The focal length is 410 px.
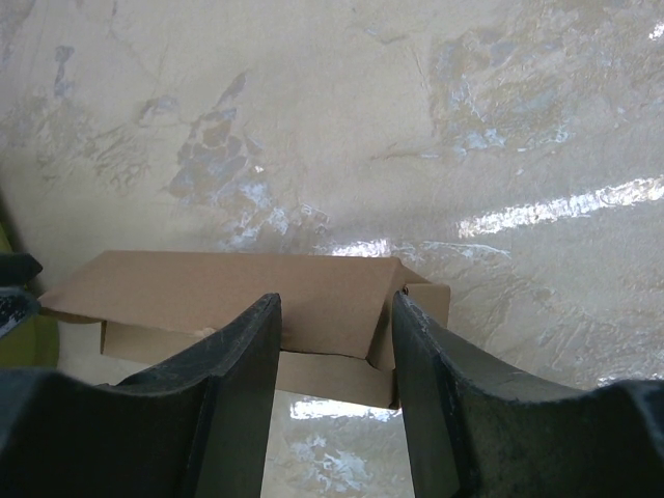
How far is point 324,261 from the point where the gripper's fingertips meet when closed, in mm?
25

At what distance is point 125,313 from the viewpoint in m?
0.18

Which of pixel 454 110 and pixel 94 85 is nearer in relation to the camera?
pixel 454 110

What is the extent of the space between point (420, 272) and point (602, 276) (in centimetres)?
9.6

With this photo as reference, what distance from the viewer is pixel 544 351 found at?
220 mm

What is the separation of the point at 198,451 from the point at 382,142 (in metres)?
0.23

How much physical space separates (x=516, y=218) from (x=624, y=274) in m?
0.06

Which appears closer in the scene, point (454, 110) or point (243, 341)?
point (243, 341)

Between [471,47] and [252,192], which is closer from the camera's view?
[471,47]

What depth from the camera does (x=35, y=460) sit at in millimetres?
35

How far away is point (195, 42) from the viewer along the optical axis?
34.5cm

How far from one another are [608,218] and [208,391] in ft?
0.72

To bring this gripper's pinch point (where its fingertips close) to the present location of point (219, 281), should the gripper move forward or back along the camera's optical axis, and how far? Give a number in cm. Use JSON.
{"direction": "forward", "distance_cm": 2.9}

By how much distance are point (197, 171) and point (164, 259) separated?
0.490ft

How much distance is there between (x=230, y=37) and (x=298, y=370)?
11.13 inches

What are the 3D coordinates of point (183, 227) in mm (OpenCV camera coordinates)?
(-130, -23, 337)

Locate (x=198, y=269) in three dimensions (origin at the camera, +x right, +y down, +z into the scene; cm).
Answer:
(-6.6, 0.6, 19.0)

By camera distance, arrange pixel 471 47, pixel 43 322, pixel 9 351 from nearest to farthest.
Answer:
pixel 471 47 < pixel 9 351 < pixel 43 322

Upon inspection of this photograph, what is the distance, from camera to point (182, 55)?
1.152 ft

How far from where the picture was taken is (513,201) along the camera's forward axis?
0.760ft

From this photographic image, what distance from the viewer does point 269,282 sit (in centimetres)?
16.9

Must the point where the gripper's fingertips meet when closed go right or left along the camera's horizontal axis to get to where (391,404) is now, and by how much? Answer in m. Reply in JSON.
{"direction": "right", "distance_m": 0.022}

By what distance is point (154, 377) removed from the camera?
2.96 inches

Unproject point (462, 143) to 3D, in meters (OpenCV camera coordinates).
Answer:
(0.074, -0.067, 0.246)

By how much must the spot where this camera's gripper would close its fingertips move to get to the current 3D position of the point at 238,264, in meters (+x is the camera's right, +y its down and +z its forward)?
(-0.045, -0.014, 0.035)

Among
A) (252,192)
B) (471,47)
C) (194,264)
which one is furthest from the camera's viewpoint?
(252,192)

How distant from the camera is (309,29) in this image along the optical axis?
298 mm
